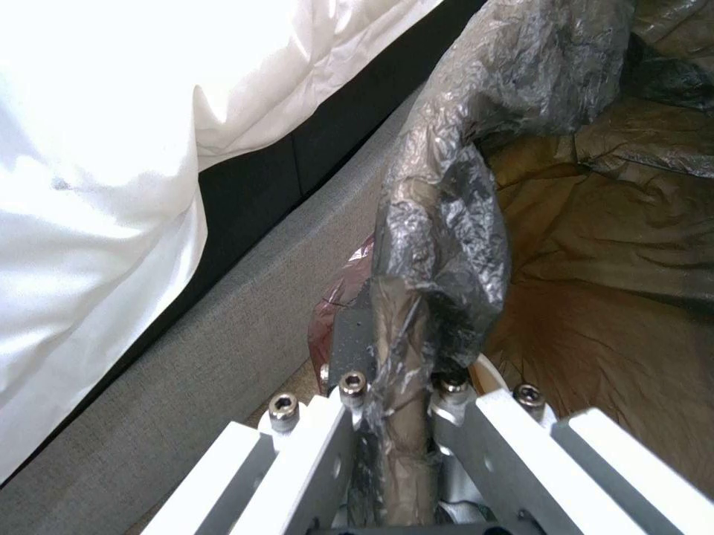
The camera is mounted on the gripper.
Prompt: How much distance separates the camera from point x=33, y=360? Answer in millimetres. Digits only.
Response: 251

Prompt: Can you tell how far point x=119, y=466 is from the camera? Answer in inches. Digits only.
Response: 17

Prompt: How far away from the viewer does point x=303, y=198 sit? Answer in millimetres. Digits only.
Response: 543

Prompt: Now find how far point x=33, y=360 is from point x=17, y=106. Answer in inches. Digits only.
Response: 5

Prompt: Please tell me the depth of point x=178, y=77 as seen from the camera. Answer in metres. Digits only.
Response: 0.28

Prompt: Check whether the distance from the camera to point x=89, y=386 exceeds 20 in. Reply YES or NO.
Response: NO.

